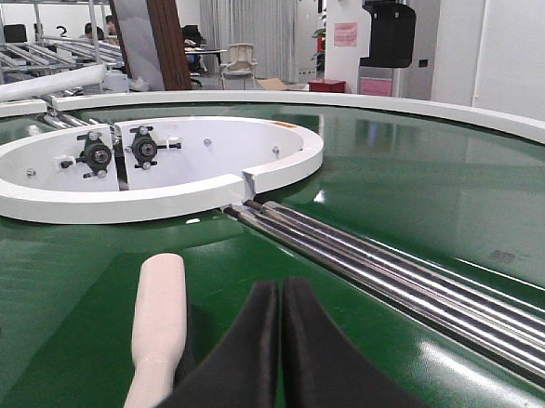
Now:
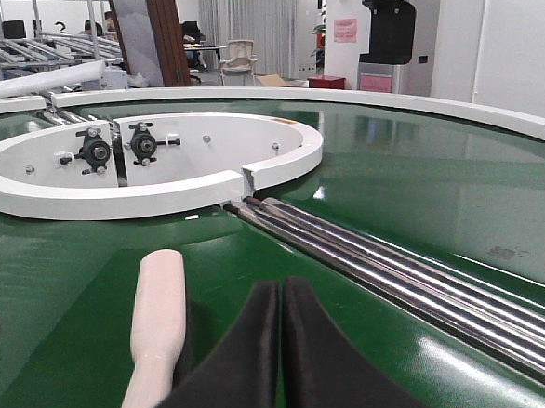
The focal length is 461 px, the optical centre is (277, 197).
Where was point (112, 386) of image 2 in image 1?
[113, 390]
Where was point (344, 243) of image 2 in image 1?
[345, 246]
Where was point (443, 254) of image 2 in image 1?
[443, 258]
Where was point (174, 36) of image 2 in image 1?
[175, 40]
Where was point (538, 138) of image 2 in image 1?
[538, 142]
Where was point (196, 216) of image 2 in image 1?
[197, 219]
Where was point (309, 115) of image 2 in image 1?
[309, 119]
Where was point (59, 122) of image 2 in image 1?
[59, 125]
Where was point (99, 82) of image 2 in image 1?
[100, 86]
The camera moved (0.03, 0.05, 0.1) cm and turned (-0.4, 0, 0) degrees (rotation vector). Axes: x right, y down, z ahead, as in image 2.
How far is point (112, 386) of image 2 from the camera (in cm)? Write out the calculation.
In image 1: (113, 390)
Lens distortion: small
With the camera's turn undone = (113, 390) rotated by (0.4, 0, 0) degrees = (113, 386)
Parallax in x = 113 - 112 = 1 px, too small to triangulate
Estimated depth ≈ 34.3 cm
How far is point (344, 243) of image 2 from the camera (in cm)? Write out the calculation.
In image 1: (345, 246)
Lens distortion: small
With the camera's turn undone = (345, 246) rotated by (0.4, 0, 0) degrees = (345, 243)
Parallax in x = 345 - 344 = 1 px, too small to triangulate
Estimated depth ≈ 56.2 cm
